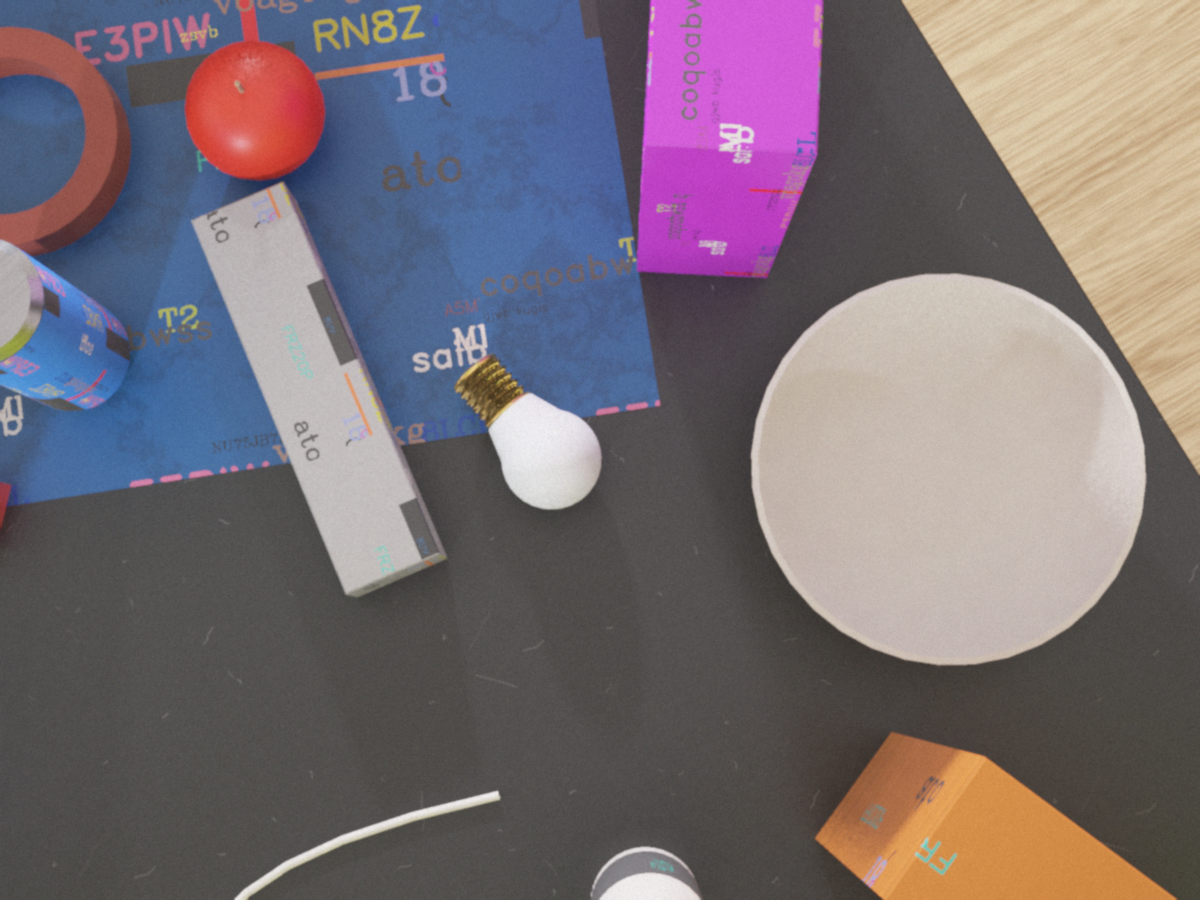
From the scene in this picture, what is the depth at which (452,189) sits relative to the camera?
82.9cm

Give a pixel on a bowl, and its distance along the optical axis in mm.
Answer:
[948, 469], 807 mm

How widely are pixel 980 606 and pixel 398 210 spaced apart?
1.082ft

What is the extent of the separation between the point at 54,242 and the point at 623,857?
390 millimetres

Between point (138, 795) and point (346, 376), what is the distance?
0.709 ft

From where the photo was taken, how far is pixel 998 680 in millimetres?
799

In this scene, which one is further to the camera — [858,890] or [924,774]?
[858,890]

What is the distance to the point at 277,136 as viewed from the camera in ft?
2.562

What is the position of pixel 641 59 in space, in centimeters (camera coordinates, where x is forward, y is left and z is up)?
(83.6, -2.0, 18.9)

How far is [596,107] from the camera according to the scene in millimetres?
833

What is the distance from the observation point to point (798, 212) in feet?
2.711

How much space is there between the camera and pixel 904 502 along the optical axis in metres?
0.805

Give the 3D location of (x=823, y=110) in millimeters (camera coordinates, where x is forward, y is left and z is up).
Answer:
(832, -108, 164)

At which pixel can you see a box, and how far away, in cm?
[319, 390], 78.1 cm

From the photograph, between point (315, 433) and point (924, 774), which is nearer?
point (924, 774)

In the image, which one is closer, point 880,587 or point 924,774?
point 924,774

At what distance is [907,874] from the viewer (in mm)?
592

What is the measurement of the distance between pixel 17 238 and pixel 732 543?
1.186ft

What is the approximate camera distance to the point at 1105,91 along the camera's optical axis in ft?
5.888
